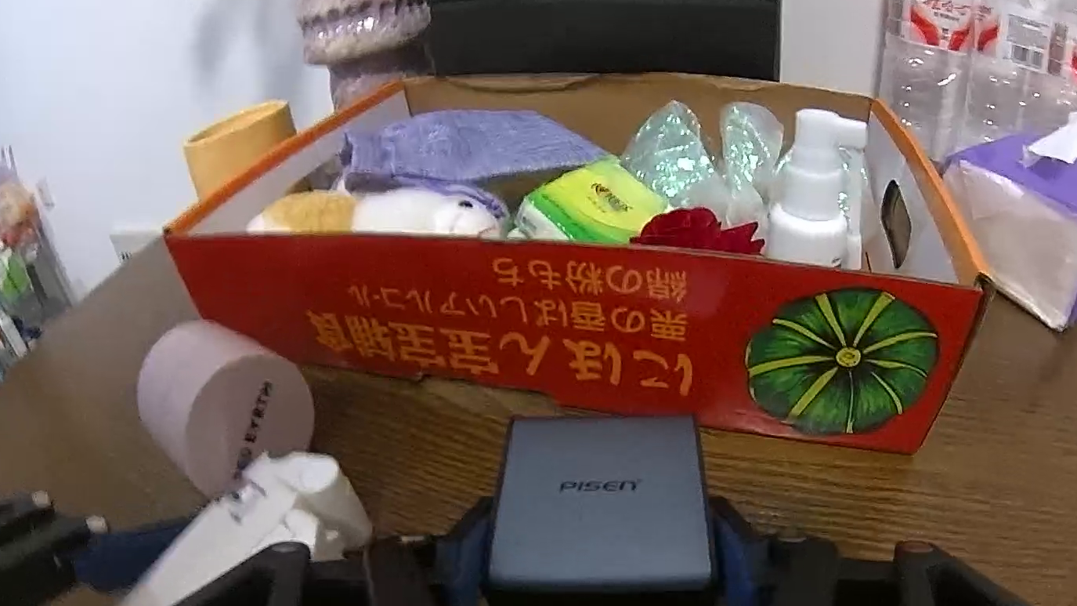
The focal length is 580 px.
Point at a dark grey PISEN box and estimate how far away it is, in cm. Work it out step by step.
Pixel: (602, 505)
Edge pixels: (489, 527), (713, 527)
Span in pixels = 713 - 489 = 224 px
Physical span ~ 4.6 cm
Distance = focal length * physical span / span in pixels = 580 * 4.6 / 224 = 11.9 cm
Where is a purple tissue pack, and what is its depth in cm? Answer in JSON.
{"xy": [1049, 215], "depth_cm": 21.2}
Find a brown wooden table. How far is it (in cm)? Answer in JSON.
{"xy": [1074, 472], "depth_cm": 16.7}
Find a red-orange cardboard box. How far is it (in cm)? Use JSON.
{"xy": [525, 340], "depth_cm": 18.9}
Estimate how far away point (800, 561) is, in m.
0.087
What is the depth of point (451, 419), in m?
0.207
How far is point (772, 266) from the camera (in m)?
0.147
